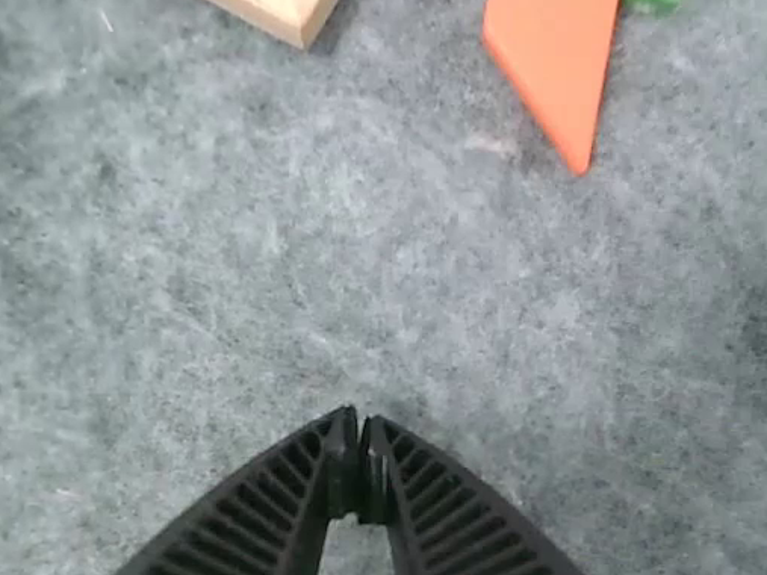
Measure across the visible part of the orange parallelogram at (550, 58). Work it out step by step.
Actual size ≈ 2.8 cm
Edge pixels: (486, 47), (605, 68)
Size in the image = √((605 − 486)² + (68 − 47)²) = 121 px
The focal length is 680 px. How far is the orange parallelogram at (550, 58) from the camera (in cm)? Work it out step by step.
Depth = focal length × actual size ÷ size in the image = 680 × 2.8 ÷ 121 = 15.7 cm
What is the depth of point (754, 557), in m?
0.16
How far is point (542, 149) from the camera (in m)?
0.16
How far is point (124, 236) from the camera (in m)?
0.16
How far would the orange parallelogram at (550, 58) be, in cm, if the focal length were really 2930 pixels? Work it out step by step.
Depth = focal length × actual size ÷ size in the image = 2930 × 2.8 ÷ 121 = 67.8 cm
